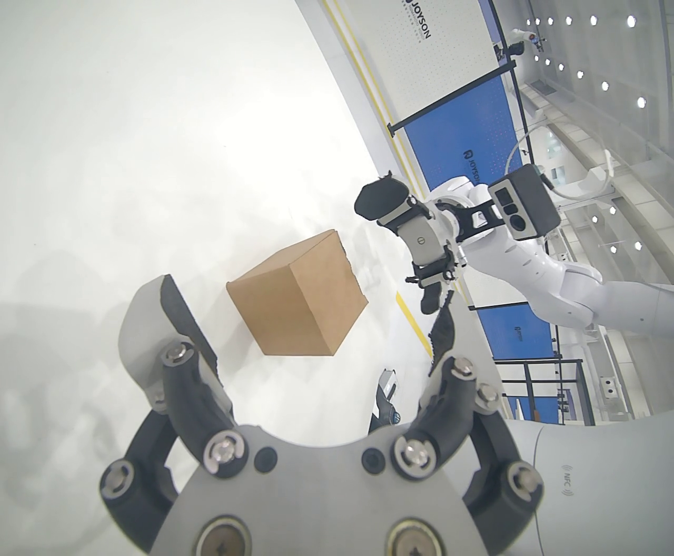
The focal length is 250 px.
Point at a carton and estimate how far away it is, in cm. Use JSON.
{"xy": [298, 295], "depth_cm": 18.4}
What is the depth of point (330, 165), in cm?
41.4
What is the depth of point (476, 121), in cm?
232.4
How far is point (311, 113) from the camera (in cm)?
39.6
